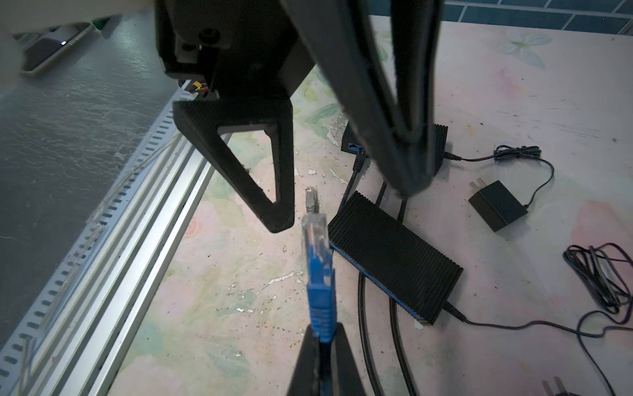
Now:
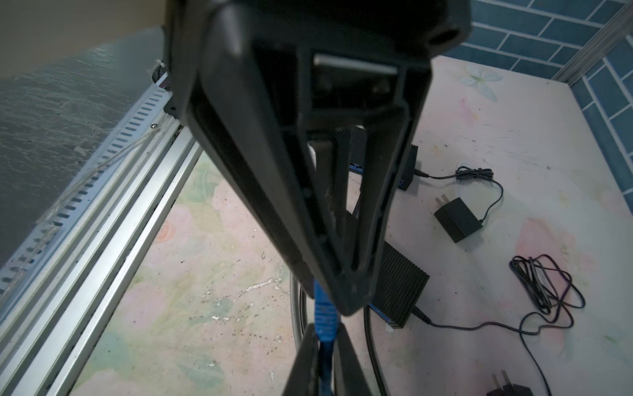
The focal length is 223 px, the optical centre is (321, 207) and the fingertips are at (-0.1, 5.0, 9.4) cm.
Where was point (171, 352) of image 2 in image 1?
[201, 342]
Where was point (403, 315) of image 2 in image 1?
[433, 311]
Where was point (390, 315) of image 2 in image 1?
[418, 311]
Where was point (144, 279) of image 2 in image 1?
[176, 272]
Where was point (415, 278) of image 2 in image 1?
[446, 271]
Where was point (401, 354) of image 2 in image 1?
[432, 353]
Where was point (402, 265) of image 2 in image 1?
[431, 257]
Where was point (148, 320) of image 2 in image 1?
[180, 311]
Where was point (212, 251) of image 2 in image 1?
[236, 245]
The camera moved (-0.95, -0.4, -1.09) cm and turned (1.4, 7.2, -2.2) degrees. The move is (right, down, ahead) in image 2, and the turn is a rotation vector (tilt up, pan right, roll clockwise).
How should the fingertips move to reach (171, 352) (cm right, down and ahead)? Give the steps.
Same point in image 1: (201, 342)
Lens distortion: small
Without the rotation = (201, 342) rotated by (-1.4, -7.2, 2.2) degrees = (154, 356)
Shift in x = 154 − 171 = -17 px
Pixels from centre = 154 − 321 = -167 px
Depth = (focal length × move right − pixels from centre × move ahead) ÷ shift = (223 × (-0.95) − (-167) × (-1.09)) ÷ (-17) = (-211.85 − 182.03) ÷ (-17) = -393.88 ÷ (-17) = 23.2 cm
Right of the camera ≈ -15.7 cm
Down from the camera ≈ 14.2 cm
From the fingertips = (right, down, depth) − fingertips = (-15.7, 14.2, 23.2) − (-0.1, 5.0, 9.4) = (-15.6, 9.2, 13.8) cm
Is that point where the fingertips would close? no
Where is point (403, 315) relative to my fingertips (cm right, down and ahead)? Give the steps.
Same point in image 1: (433, 311)
Lens distortion: small
Without the rotation = (433, 311) rotated by (-1.4, -7.2, 2.2) degrees = (397, 316)
Shift in x = 397 − 403 = -6 px, too small to triangulate
Depth by eye ≈ 24.0 cm
Right of the camera ≈ 8.8 cm
Down from the camera ≈ 10.8 cm
From the fingertips = (right, down, depth) − fingertips = (8.8, 10.8, 24.0) − (-0.1, 5.0, 9.4) = (8.9, 5.8, 14.6) cm
Is that point where the fingertips would close? no
